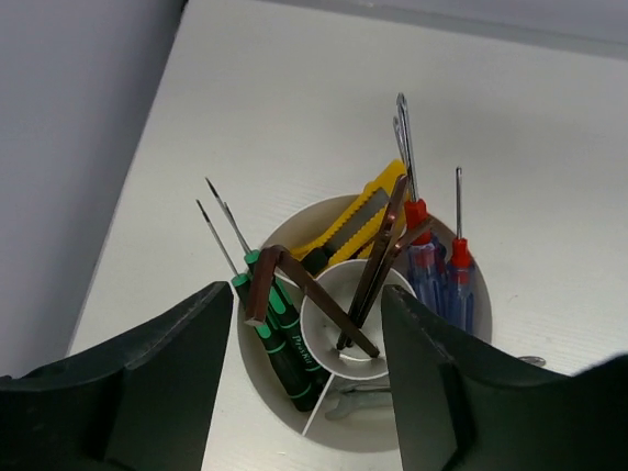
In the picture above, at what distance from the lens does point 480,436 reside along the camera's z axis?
2.34 inches

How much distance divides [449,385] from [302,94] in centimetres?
34.0

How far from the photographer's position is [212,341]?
12.8 centimetres

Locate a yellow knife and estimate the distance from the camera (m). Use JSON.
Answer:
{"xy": [365, 204], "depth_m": 0.242}

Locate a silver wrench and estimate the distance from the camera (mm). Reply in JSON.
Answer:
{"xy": [358, 402], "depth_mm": 272}

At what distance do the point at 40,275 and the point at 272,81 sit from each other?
0.260 meters

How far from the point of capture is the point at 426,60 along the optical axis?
0.368m

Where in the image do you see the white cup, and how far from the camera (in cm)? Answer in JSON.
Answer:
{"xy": [302, 217], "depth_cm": 25.8}

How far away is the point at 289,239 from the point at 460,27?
10.08 inches

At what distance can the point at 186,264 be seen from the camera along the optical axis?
0.360 metres

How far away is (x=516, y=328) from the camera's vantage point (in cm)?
31.5

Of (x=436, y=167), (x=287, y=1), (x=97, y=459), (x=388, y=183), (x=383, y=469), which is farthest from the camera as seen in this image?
(x=287, y=1)

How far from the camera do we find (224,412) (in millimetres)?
332

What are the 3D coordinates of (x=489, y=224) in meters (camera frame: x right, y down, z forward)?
(0.137, -0.009, 0.333)

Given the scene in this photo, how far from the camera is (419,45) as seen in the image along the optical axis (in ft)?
1.220

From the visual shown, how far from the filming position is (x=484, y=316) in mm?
236

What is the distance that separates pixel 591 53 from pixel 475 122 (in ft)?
0.369

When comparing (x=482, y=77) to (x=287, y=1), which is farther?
(x=287, y=1)

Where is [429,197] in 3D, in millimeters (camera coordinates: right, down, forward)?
(93, -31, 344)

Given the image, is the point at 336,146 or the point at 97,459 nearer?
the point at 97,459
